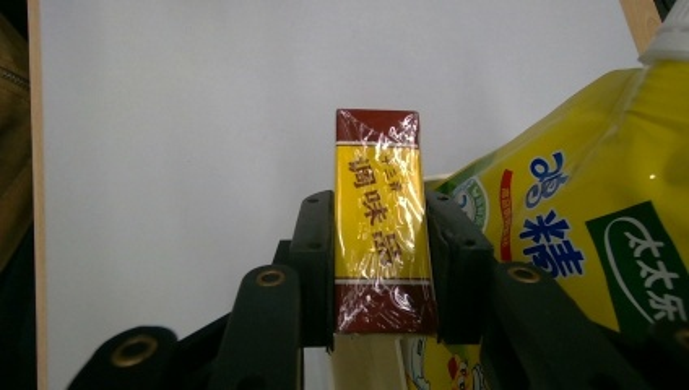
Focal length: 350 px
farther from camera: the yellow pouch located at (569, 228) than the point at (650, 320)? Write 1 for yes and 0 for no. 1
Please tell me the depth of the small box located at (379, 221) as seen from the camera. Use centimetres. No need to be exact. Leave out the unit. 9
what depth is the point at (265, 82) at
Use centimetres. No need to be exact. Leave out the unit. 27
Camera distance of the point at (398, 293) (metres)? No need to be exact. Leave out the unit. 0.09
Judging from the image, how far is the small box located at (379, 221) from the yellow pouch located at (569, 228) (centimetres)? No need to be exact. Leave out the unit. 6
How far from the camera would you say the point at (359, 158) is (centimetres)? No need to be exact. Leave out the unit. 10
